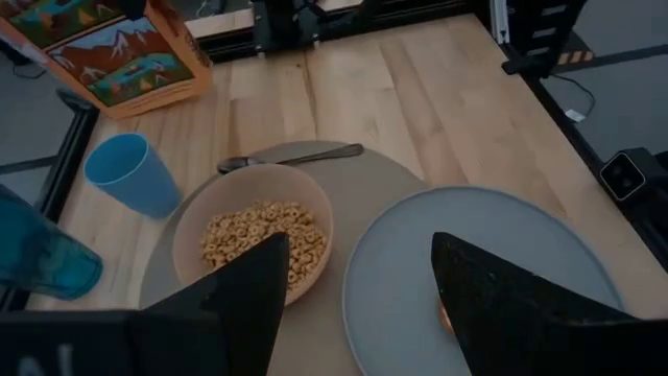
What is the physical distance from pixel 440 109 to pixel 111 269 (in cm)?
51.7

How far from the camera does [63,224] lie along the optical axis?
48.8cm

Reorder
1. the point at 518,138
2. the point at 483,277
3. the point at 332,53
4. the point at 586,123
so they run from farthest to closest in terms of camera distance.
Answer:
1. the point at 586,123
2. the point at 332,53
3. the point at 518,138
4. the point at 483,277

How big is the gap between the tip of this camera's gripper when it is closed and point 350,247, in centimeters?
30.1

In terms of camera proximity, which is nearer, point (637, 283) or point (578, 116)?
point (637, 283)

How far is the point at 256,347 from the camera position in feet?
0.244

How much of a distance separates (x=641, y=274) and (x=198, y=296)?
45.7 cm

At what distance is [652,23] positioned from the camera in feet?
6.339

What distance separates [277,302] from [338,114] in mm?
478

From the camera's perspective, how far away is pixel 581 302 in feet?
0.208

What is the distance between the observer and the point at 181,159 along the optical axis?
53.2 centimetres

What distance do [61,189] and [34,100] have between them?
2417 millimetres

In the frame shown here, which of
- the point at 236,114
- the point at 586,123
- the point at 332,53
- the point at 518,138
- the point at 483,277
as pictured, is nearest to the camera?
the point at 483,277

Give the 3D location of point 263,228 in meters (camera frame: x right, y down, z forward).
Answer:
(-0.084, 0.043, 0.388)

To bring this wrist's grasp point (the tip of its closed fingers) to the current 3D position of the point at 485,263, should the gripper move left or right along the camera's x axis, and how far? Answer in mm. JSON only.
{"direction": "right", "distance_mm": 26}

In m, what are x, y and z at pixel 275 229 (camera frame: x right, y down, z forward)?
(-0.070, 0.044, 0.387)

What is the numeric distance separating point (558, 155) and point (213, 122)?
52.5 cm

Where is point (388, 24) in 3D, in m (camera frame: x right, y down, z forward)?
(0.103, -0.327, 0.662)

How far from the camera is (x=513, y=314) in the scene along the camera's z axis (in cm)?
6.8

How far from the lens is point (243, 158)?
48.7 centimetres

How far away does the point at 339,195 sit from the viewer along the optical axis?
0.451 m

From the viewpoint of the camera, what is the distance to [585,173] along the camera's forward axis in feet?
1.402

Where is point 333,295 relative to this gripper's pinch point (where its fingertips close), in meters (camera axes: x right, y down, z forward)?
(-0.013, 0.097, 0.267)

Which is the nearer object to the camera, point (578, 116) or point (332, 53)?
point (332, 53)

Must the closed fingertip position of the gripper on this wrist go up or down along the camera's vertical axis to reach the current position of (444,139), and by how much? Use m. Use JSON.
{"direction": "up", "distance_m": 0.093}

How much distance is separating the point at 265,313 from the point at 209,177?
0.458 meters

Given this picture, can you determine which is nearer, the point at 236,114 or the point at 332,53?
the point at 236,114
